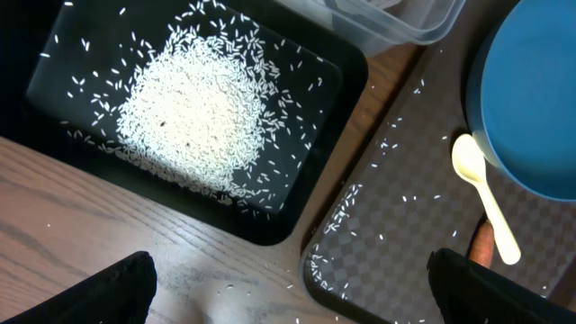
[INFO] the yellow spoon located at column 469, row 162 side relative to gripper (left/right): right
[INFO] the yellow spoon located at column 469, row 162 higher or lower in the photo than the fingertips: higher
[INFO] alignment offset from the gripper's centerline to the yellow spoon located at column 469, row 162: right: 7.1 inches, down: 2.2 inches
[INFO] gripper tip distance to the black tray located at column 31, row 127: 10.9 inches
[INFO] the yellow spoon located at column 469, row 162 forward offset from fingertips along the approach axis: 7.6 inches
